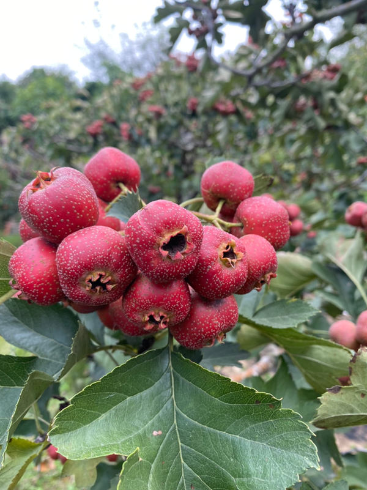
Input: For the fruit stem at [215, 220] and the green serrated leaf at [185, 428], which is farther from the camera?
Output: The fruit stem, it's more distant.
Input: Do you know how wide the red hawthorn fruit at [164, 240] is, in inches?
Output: About 1.0 inches.
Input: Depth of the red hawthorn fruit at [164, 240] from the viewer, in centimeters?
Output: It's about 12.8 centimeters away.
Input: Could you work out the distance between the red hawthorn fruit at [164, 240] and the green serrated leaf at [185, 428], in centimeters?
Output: Looks like 6.3 centimeters.
